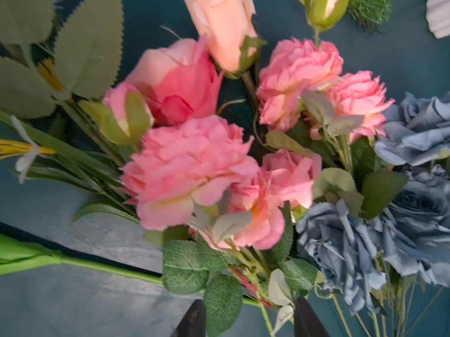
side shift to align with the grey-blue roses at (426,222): Right: 13.2 cm
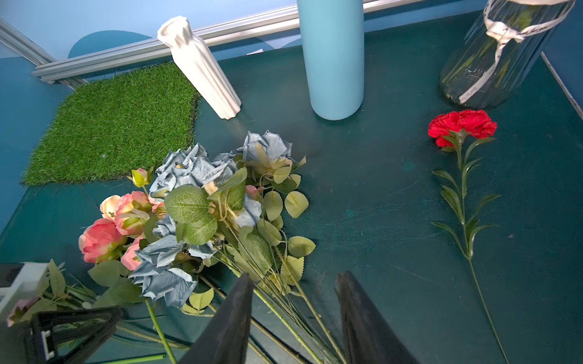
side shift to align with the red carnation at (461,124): Right: 23.5 cm
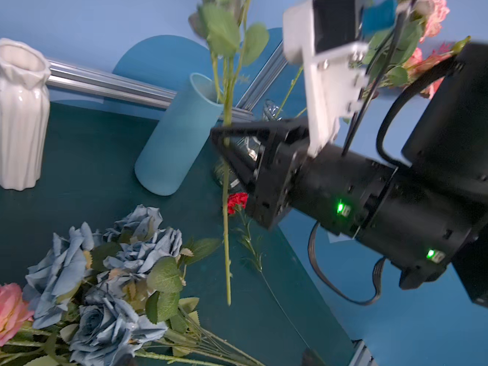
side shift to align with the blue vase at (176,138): Left: 7.1 cm
